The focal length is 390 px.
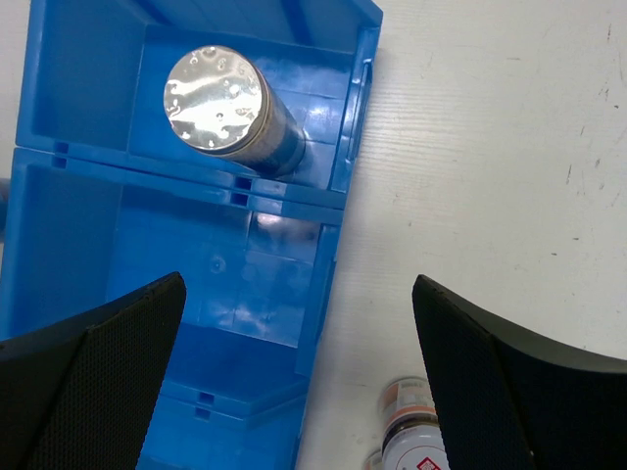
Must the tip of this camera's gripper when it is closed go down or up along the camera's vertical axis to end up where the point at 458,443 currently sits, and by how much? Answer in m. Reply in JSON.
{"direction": "down", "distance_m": 0.038}

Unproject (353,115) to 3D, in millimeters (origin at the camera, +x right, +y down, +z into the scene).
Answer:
(30, -98, 297)

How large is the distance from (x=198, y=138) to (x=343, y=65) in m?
0.191

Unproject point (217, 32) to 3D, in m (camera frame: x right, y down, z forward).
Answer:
(-0.090, -0.194, 0.355)

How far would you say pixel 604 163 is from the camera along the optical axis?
323 mm

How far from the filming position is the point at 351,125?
0.297 m

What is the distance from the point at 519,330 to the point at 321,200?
0.196m

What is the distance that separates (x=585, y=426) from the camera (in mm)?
58

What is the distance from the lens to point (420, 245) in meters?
0.349

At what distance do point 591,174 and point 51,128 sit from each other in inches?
17.26

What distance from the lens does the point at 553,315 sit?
0.338 m

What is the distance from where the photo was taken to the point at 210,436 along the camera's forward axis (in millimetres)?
387

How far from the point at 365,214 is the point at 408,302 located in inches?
3.51

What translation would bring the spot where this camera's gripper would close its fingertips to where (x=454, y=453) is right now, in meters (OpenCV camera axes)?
(0.046, 0.043, -0.043)

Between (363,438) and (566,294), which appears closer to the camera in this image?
(566,294)

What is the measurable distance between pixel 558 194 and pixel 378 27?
0.682 ft

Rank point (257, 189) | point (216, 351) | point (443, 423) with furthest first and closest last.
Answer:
point (216, 351) > point (257, 189) > point (443, 423)

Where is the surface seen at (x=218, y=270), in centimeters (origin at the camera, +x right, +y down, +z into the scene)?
(-9.2, 2.9, 37.4)

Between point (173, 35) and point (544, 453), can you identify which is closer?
point (544, 453)

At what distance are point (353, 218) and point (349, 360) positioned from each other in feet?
0.443

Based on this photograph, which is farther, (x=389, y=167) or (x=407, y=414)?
(x=389, y=167)

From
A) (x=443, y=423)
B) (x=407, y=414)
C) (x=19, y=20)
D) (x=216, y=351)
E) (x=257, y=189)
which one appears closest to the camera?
(x=443, y=423)

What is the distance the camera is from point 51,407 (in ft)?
0.245

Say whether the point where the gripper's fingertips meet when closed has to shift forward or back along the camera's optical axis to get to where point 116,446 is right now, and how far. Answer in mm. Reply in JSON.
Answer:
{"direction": "back", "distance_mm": 50}

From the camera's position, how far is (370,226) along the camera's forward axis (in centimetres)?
35.3

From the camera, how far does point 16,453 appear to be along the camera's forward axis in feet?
0.228

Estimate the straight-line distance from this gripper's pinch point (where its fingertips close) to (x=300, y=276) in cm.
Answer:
21.4
